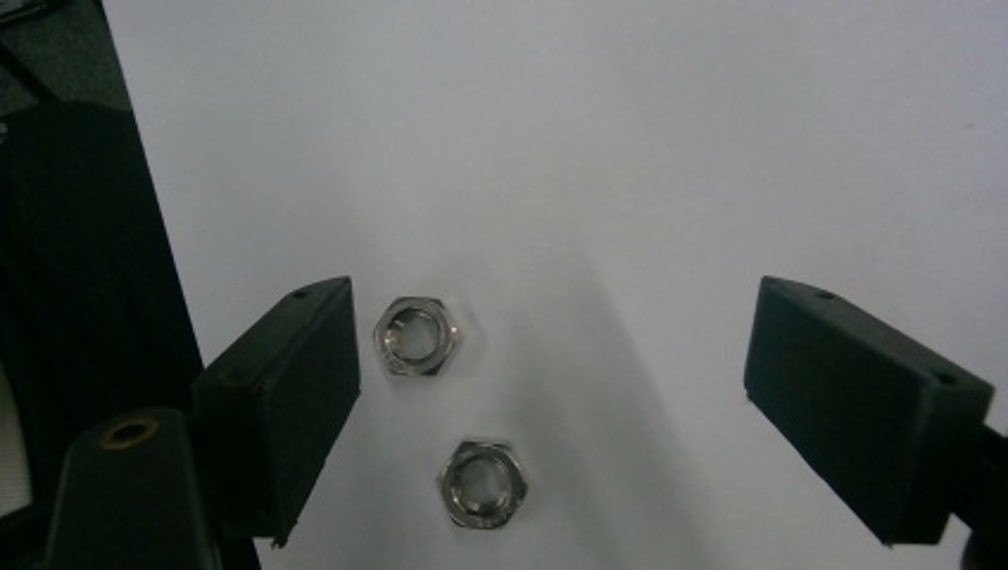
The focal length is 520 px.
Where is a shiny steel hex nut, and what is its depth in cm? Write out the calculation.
Pixel: (481, 480)
Edge pixels: (438, 484), (526, 484)
Apparent size = 526 - 438 = 88 px
Physical size ≈ 2.2 cm
Depth = focal length * physical size / apparent size = 520 * 2.2 / 88 = 13.0 cm
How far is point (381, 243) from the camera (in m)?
0.156
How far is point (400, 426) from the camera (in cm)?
14.5
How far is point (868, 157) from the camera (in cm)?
15.6
